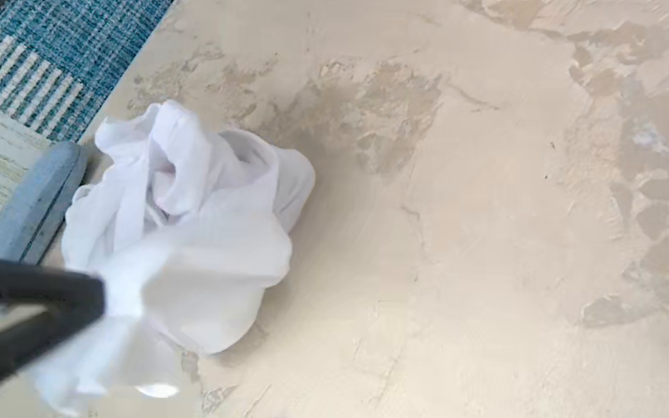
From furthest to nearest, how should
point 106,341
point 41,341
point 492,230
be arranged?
point 492,230, point 106,341, point 41,341

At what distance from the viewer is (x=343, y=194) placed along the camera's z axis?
0.39 meters

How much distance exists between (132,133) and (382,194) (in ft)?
0.53

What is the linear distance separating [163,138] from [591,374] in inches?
10.57

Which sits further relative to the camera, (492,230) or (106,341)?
(492,230)

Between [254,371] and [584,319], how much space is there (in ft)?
0.68

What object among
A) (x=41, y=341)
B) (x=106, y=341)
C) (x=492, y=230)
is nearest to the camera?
(x=41, y=341)

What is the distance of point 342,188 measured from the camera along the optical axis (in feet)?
1.28

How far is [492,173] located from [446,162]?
3.4 cm

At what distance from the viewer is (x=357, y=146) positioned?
1.310ft

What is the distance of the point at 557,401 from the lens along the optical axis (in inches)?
9.92

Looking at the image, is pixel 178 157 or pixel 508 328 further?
pixel 178 157

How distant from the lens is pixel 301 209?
0.40 metres

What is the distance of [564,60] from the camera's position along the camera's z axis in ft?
1.04

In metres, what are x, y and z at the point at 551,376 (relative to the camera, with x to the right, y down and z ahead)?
(0.103, 0.074, 0.257)

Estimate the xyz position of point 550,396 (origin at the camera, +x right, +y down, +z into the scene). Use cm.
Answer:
(10.2, 8.1, 25.5)

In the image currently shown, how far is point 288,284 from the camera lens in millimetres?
386

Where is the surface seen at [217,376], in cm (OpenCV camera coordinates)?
(-6.8, 9.6, 39.0)

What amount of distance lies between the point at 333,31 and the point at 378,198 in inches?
6.84

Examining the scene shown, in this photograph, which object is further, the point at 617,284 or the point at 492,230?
the point at 492,230

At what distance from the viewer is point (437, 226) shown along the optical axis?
330 millimetres

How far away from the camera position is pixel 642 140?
0.27 metres

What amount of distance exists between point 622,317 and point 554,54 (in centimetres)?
16.0
